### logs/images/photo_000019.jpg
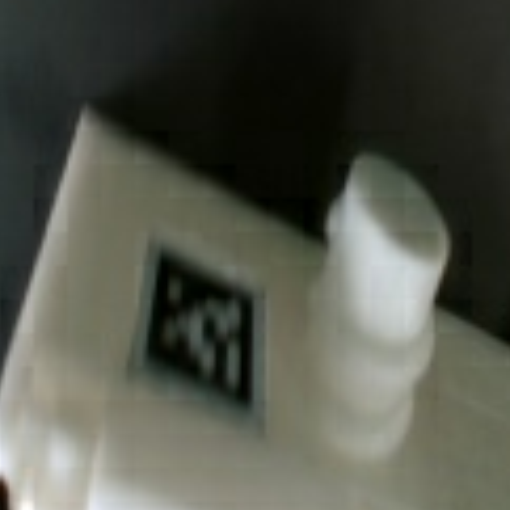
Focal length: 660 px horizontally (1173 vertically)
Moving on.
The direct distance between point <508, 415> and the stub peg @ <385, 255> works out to 0.052 m.
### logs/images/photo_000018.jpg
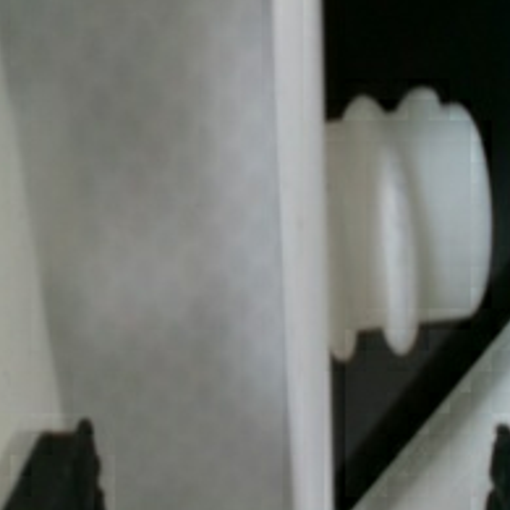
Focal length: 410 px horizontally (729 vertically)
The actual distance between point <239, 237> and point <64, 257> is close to 0.038 m.
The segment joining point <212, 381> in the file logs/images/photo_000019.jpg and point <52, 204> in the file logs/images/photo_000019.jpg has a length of 0.056 m.
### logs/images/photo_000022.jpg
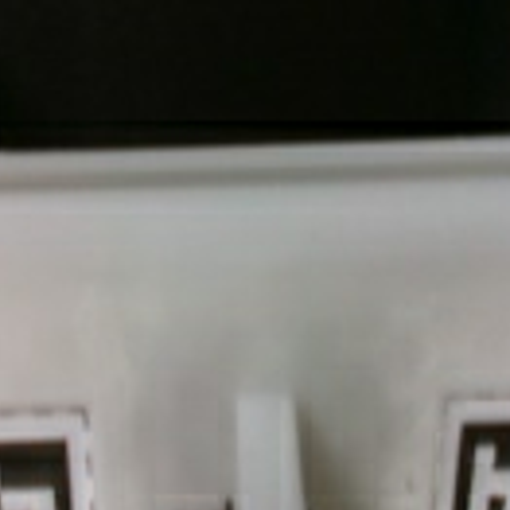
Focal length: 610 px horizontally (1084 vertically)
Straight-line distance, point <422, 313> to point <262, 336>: 0.027 m.
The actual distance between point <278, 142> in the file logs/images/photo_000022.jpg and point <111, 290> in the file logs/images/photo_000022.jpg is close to 0.052 m.
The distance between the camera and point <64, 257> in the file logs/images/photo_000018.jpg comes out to 0.084 m.
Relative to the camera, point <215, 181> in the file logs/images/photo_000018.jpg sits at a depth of 0.098 m.
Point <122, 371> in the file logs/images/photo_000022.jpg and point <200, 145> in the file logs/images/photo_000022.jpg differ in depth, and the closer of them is point <122, 371> in the file logs/images/photo_000022.jpg.
